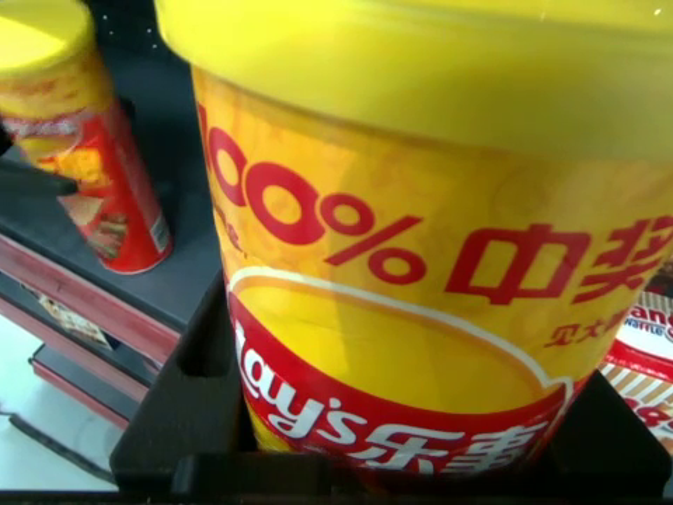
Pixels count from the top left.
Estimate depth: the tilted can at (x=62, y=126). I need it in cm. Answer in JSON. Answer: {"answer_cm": 28.0}
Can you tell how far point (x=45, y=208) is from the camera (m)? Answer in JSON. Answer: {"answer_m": 0.462}
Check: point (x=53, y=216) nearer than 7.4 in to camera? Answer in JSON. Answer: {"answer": false}
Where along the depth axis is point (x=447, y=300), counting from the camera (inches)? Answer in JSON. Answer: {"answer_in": 2.1}
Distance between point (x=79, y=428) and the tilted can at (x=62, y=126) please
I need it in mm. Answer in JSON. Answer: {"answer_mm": 1296}
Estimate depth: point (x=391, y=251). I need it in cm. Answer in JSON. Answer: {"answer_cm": 5.1}
